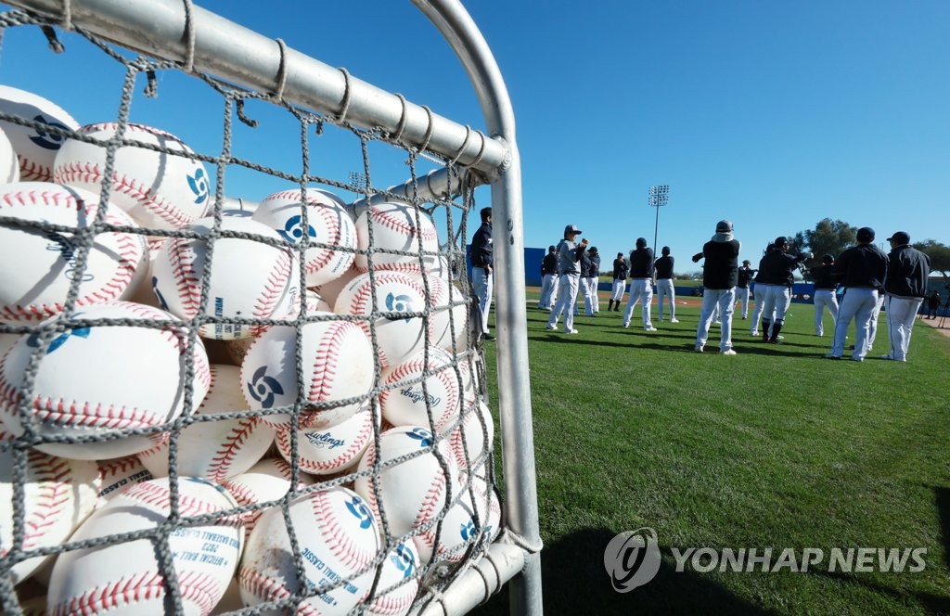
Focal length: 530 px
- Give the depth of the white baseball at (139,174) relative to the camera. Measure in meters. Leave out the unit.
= 0.245
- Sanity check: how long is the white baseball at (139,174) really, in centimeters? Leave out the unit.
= 7.4
